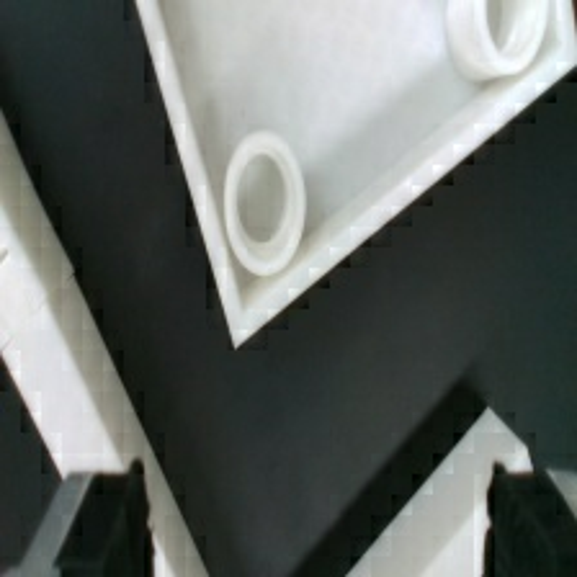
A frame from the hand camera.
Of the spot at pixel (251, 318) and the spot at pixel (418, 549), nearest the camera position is the spot at pixel (251, 318).
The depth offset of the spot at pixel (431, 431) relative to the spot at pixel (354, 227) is 0.051 m.
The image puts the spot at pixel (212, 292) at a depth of 0.191 m.
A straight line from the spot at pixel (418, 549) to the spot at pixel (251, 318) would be 0.107 m long.
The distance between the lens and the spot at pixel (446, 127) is 0.189 m.
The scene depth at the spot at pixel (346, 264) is 0.200 m.
